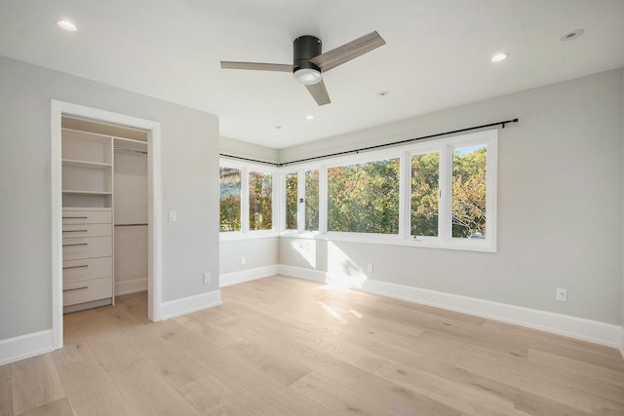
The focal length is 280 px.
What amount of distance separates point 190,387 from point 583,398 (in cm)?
266

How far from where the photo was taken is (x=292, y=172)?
18.3ft

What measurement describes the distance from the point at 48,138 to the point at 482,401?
4.01m

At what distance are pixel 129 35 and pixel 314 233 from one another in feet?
12.6

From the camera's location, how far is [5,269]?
91.4 inches

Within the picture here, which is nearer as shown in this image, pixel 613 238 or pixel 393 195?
pixel 613 238

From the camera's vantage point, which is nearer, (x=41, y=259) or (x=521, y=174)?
(x=41, y=259)

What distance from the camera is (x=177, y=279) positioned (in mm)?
3365

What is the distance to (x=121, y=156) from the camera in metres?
4.20

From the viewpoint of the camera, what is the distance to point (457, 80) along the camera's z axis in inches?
108

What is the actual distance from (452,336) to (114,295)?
4.17m

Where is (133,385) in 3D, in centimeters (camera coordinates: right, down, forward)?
(-128, 127, 201)

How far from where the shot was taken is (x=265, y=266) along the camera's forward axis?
531 cm

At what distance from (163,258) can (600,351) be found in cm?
438

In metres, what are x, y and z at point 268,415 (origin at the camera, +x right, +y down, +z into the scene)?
(-0.26, 1.26, 1.70)

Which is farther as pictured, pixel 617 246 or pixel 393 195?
pixel 393 195

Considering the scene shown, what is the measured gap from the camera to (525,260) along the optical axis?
3020mm

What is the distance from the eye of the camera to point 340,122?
4.04m

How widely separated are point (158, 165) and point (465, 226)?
12.3 ft

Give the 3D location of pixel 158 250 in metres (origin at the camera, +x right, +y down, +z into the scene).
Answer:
(-1.74, 0.49, 3.19)

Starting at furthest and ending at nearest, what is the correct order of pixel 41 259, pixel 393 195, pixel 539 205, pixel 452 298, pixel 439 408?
pixel 393 195, pixel 452 298, pixel 539 205, pixel 41 259, pixel 439 408

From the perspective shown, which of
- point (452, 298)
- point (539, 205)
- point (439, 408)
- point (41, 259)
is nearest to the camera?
point (439, 408)

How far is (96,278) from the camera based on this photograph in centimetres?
358
